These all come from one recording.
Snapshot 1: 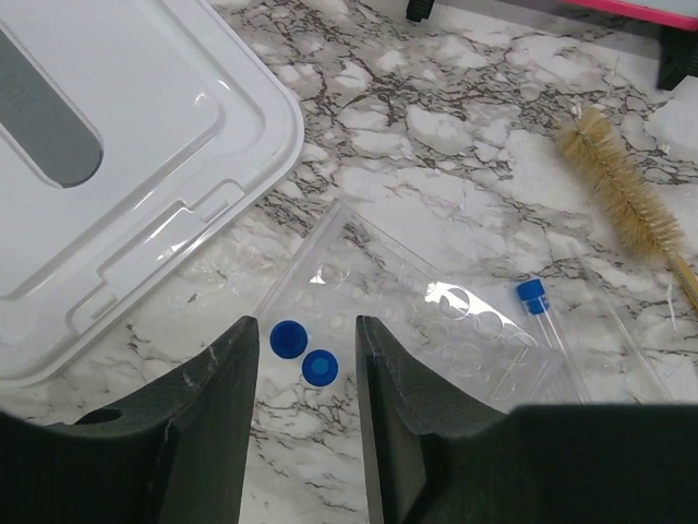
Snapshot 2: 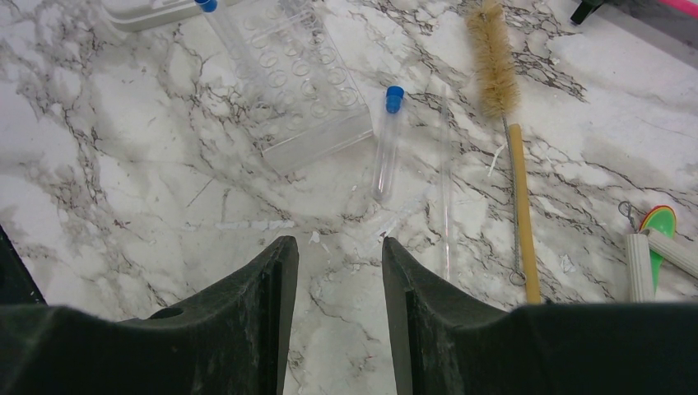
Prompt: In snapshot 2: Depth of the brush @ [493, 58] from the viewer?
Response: The brush @ [493, 58] sits about 24.9 cm away.

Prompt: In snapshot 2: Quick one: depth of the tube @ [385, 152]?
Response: 25.6 cm or so.

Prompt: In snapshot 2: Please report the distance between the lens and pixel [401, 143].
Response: The depth is 25.7 cm.

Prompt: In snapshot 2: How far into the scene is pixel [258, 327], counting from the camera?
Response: About 8.7 cm.

